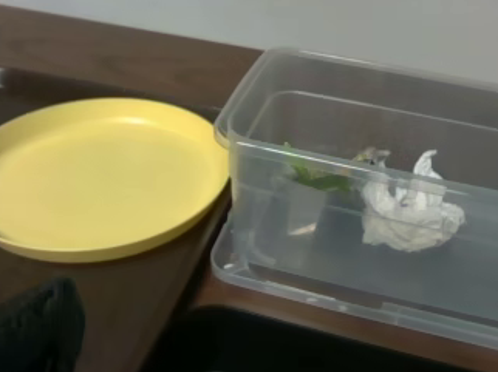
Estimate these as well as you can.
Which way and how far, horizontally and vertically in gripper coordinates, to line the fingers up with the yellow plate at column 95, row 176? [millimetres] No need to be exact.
168 millimetres to the left, then 113 millimetres down

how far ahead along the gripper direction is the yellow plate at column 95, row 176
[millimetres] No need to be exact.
252 millimetres

